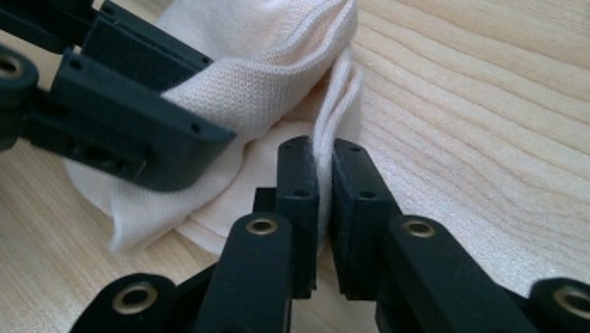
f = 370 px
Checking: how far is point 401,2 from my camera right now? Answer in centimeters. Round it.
Point 401,2 lies at roughly 15 cm from the camera.

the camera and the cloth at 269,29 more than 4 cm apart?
yes

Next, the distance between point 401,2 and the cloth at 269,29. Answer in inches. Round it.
A straight line from point 401,2 to the cloth at 269,29 would be 3 in long.

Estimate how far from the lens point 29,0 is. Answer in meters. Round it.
In this image, the depth of point 29,0 is roughly 0.09 m.

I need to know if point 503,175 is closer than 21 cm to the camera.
yes

